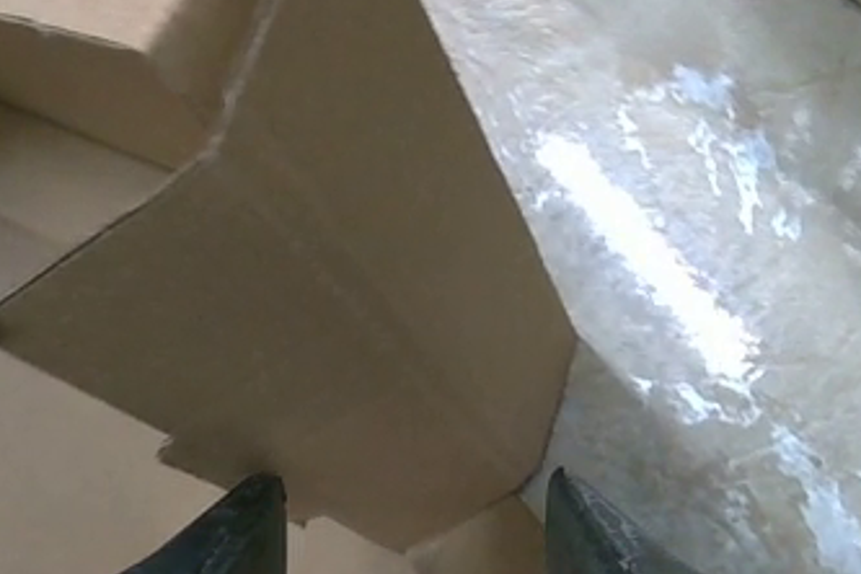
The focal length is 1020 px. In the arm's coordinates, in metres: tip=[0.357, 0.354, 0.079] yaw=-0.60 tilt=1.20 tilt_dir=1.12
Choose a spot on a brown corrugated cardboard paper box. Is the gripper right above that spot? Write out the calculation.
Brown corrugated cardboard paper box: pixel (135, 34)
Spot straight below the gripper: (525, 544)
Offset right in the picture: about 0.003 m
Offset up in the picture: about 0.029 m
Picture right, in the arm's axes = (cos(yaw), sin(yaw)) = (cos(-0.60), sin(-0.60)) = (0.825, -0.565)
Picture up, in the arm's axes = (-sin(yaw), cos(yaw)) = (0.565, 0.825)
Move = offset right * picture right + offset up * picture up = 0.003 * (0.825, -0.565) + 0.029 * (0.565, 0.825) = (0.019, 0.022) m
Target = tip + move = (0.357, 0.354) + (0.019, 0.022) = (0.376, 0.376) m
Length of the move = sqrt(0.019^2 + 0.022^2) = 0.029 m
Lined up (within 0.02 m)? 0.029 >= 0.02, so no
